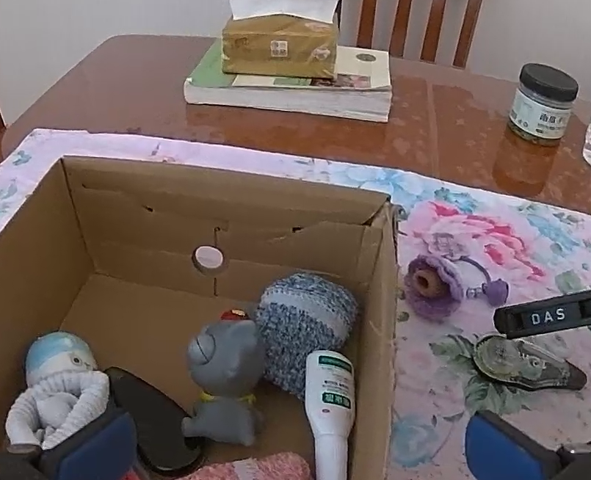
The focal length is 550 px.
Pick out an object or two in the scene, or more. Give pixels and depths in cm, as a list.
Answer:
- purple keychain (436, 289): 37.1 cm
- tape dispenser (524, 364): 34.9 cm
- doll (56, 388): 25.6 cm
- blue knit ball (307, 315): 33.2 cm
- white tube (330, 425): 28.8 cm
- grey toy (225, 373): 27.5 cm

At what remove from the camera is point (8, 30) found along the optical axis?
1.513 metres

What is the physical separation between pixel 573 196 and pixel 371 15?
92.0 cm

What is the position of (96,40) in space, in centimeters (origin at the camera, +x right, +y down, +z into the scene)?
(-59.7, -61.1, 150.4)

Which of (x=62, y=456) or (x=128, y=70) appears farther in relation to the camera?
(x=128, y=70)

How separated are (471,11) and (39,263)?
1.199 metres

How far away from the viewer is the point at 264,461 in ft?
0.873

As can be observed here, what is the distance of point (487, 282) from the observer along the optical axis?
1.374ft

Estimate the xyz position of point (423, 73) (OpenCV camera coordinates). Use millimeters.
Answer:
(174, -230, 711)

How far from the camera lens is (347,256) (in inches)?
13.87

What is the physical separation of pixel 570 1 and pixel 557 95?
34.92 inches

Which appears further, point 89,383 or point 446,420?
point 446,420

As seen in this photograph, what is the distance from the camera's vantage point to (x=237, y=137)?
1.839 feet

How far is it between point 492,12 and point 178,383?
1.290m

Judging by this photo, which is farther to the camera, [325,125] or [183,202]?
[325,125]

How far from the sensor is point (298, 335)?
32.7cm

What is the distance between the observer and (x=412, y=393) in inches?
13.38

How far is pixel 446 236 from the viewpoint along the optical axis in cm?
45.4
